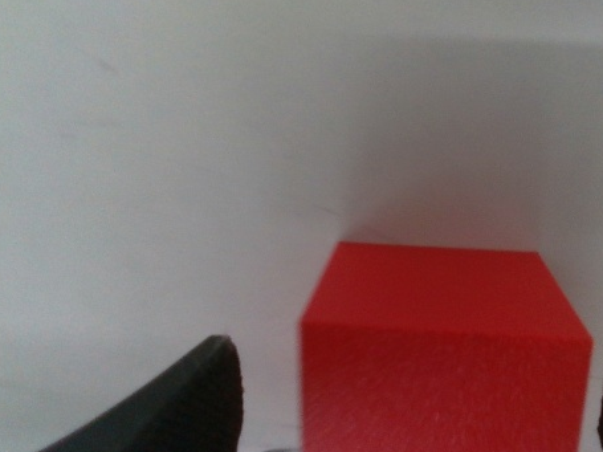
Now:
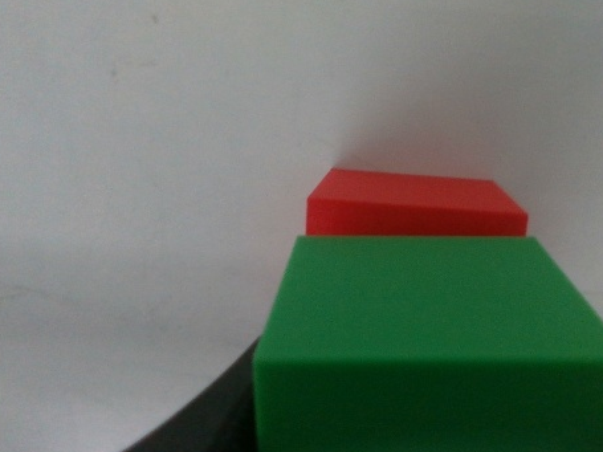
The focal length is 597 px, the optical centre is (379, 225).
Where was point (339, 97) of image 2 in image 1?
[344, 156]
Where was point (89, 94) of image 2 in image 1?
[49, 162]
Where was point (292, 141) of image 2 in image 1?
[289, 209]
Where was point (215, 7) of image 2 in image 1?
[189, 53]
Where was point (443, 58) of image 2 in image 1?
[471, 105]
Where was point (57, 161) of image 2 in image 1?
[19, 240]
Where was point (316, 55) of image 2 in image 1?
[313, 106]
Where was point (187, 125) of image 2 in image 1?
[164, 194]
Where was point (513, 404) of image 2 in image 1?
moved
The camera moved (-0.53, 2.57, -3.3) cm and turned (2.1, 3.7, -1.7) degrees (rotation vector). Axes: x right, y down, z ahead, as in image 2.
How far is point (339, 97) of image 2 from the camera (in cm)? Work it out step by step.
In image 1: (344, 156)
Lens distortion: small
Corrected for the turn = (344, 156) rotated by (-2.1, -3.7, 1.7) degrees = (307, 176)
Shift in y = 176 - 97 = 79 px
Pixels from centre = 176 - 225 = -49 px
Depth = (focal length * move down - pixels from centre * move ahead) / shift = (597 * 2.57 - (-49) * (-3.3)) / 79 = (1534.29 - 161.7) / 79 = 1372.59 / 79 = 17.4 cm
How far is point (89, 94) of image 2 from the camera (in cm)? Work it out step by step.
In image 1: (49, 162)
Lens distortion: small
Corrected for the turn = (49, 162) rotated by (-2.1, -3.7, 1.7) degrees = (0, 171)
Shift in x = 0 - 89 = -89 px
Pixels from centre = 0 - 379 = -379 px
Depth = (focal length * move right - pixels from centre * move ahead) / shift = (597 * (-0.53) - (-379) * (-3.3)) / (-89) = (-316.41 - 1250.7) / (-89) = -1567.11 / (-89) = 17.6 cm
